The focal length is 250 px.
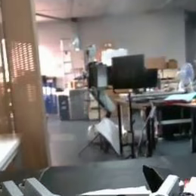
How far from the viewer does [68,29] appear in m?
7.01

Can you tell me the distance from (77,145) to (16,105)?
286.7 centimetres

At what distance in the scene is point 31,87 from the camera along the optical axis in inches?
46.03

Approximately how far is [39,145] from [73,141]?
330.1 centimetres

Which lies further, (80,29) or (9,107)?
(80,29)

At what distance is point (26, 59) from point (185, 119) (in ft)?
11.47

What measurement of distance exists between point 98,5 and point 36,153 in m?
6.52

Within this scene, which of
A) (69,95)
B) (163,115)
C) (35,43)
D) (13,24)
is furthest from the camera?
(69,95)

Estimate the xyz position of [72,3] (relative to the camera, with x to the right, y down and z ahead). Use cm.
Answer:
(-71.4, -257.6, 692.1)

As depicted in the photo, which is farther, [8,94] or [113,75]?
[113,75]

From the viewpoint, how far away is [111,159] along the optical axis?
10.775ft

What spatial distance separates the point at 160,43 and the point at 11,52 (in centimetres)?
654.1

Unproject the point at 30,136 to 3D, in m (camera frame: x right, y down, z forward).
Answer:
(-0.336, 0.192, 1.215)

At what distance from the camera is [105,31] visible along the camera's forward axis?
7.17 meters

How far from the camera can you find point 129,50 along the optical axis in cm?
726.8

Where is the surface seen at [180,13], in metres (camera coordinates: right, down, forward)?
(2.323, -2.385, 7.252)

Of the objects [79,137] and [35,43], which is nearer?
[35,43]

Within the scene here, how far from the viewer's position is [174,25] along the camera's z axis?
7.29 metres

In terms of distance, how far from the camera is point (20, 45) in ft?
4.01

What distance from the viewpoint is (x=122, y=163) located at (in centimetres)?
68.5

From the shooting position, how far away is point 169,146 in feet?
12.09

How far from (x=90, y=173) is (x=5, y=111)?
92.7 centimetres

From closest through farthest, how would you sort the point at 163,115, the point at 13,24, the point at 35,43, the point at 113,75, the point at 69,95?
the point at 35,43 → the point at 13,24 → the point at 113,75 → the point at 163,115 → the point at 69,95
